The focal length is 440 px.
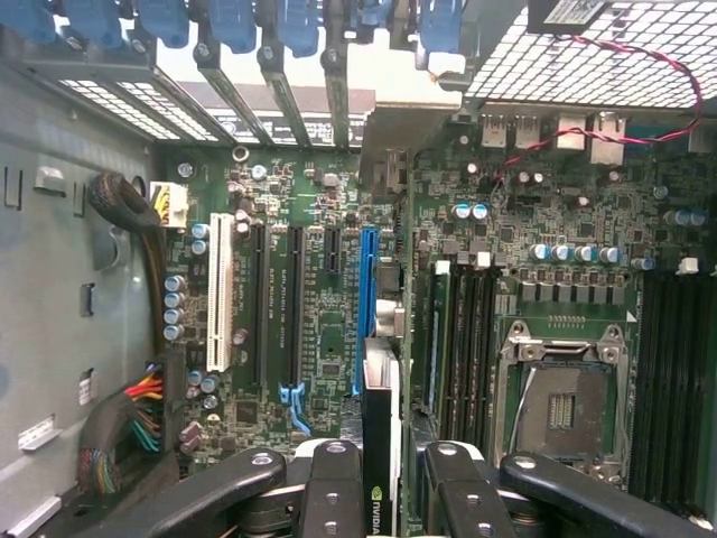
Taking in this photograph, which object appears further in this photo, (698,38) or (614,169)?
(614,169)

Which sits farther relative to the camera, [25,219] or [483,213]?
[483,213]

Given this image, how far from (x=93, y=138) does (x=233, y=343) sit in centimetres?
12.4

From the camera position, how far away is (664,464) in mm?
257

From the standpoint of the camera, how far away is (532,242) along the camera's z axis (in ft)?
0.824

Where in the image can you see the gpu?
[380, 409]

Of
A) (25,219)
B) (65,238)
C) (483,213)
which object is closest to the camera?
(25,219)

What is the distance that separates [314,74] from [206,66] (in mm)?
34

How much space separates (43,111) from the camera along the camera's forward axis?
15.9 cm

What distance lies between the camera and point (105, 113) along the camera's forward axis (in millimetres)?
188

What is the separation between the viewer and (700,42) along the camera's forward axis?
0.483 ft

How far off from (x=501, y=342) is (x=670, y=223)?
0.118m

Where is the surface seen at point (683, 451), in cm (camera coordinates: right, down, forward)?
(19.2, 10.4, 25.7)

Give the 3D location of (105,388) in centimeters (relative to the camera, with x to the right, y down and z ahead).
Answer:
(-12.0, 5.5, 20.9)

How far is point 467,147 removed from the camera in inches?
9.67

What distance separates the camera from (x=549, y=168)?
247mm

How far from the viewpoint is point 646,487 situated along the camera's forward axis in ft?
0.841

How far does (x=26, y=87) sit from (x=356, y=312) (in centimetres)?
17.5
